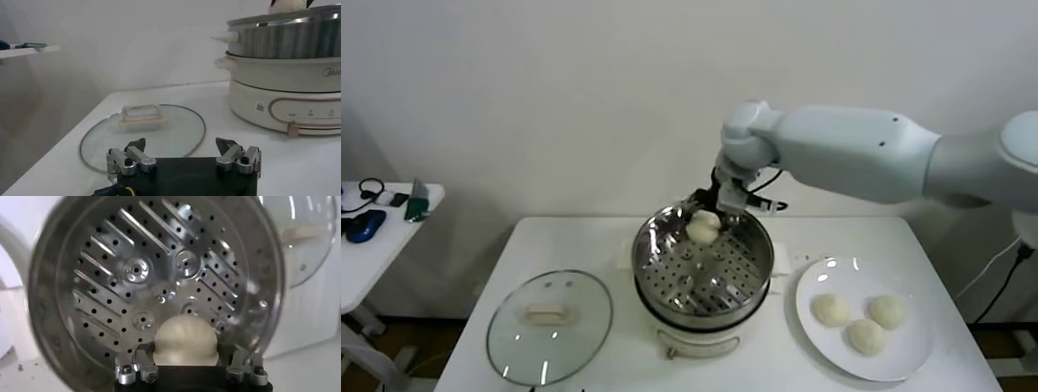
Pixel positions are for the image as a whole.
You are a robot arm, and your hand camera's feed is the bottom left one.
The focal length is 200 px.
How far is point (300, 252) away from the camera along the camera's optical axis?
0.498 metres

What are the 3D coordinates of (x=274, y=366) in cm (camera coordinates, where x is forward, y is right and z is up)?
(53.8, 29.1, -20.4)

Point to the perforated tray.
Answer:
[156,278]

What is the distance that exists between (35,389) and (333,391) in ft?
2.148

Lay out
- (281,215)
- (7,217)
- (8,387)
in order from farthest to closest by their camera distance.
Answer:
(281,215) > (8,387) > (7,217)

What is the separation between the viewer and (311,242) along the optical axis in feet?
1.641

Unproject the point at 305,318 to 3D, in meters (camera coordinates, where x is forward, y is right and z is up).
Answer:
(0.563, 0.394, -0.073)

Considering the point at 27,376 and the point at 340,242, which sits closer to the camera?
the point at 27,376

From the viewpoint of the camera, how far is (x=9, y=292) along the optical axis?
34.1 cm

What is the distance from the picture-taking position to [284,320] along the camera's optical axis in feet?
1.786

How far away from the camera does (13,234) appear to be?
13.45 inches

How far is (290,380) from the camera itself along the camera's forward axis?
0.484 meters

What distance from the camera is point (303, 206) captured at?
47.1 cm

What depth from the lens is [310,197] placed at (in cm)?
46.9

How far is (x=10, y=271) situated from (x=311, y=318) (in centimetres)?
73.4

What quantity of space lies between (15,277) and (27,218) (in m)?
0.102

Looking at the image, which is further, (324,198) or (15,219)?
(324,198)

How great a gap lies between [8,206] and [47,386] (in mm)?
346
